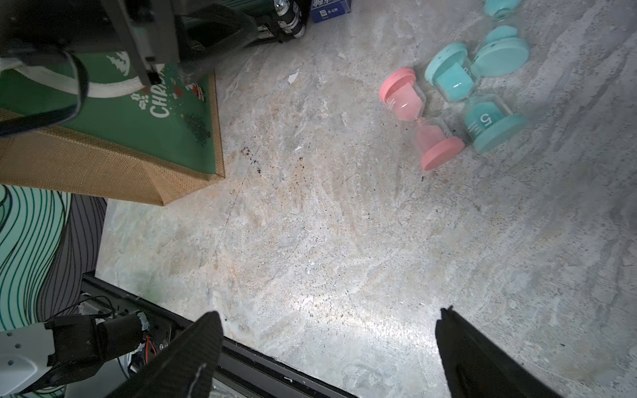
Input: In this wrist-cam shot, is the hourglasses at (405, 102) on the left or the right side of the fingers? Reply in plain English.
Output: Easy: right.
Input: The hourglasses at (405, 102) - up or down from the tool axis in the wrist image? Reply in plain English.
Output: Nudge it up.
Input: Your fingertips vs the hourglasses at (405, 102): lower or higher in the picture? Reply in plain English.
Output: The fingertips are lower in the picture.
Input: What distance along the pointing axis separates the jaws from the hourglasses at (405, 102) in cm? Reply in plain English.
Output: The hourglasses at (405, 102) are 20.4 cm ahead.
